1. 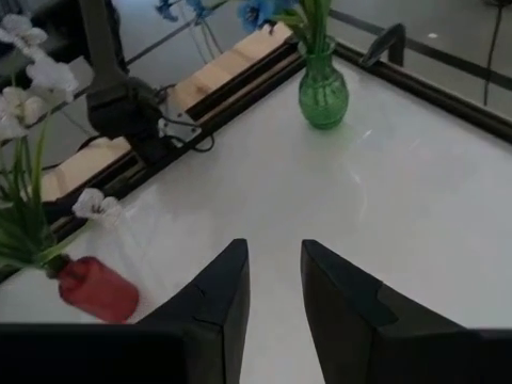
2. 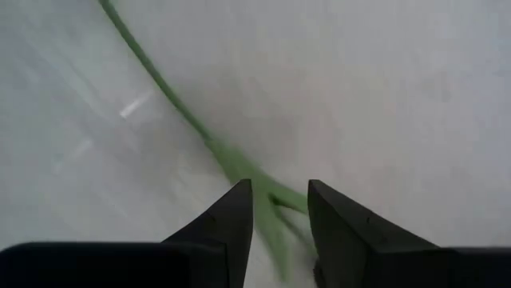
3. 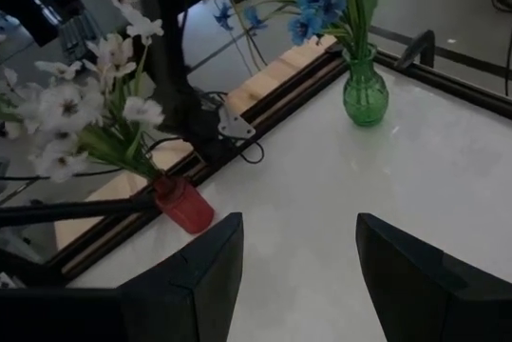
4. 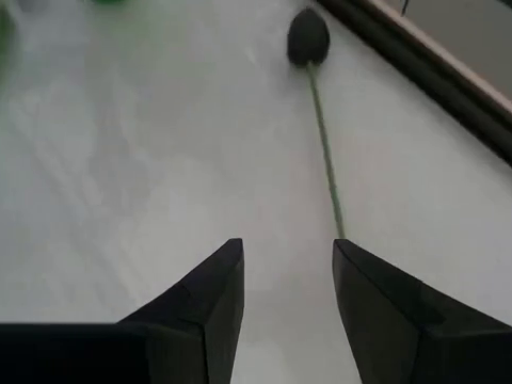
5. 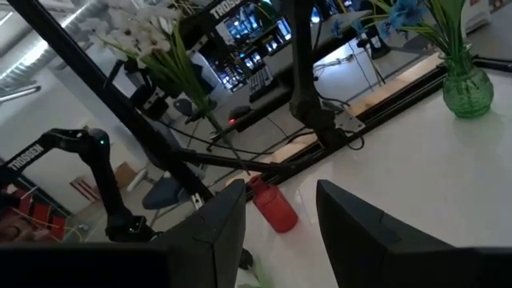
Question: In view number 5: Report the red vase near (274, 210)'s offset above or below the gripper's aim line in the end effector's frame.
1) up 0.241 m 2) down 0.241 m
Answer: 2

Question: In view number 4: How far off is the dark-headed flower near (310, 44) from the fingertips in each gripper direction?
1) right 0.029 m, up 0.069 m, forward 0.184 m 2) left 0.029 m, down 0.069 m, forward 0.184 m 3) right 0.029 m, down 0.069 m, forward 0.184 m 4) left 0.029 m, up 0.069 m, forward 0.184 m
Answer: 1

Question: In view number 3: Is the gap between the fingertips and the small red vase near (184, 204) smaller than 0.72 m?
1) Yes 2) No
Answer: 1

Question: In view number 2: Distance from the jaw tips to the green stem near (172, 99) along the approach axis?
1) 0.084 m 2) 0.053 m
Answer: 2

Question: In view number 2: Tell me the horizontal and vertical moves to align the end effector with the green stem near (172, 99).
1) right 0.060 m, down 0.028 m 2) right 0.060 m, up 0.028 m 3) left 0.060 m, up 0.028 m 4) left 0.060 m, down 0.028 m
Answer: 3

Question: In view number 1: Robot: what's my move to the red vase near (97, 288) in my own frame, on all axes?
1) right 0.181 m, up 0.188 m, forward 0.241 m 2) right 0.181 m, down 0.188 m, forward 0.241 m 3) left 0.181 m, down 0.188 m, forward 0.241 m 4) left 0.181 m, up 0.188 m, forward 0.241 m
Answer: 3

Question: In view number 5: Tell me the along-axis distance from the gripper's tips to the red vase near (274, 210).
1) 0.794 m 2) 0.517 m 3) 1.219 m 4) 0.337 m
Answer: 4

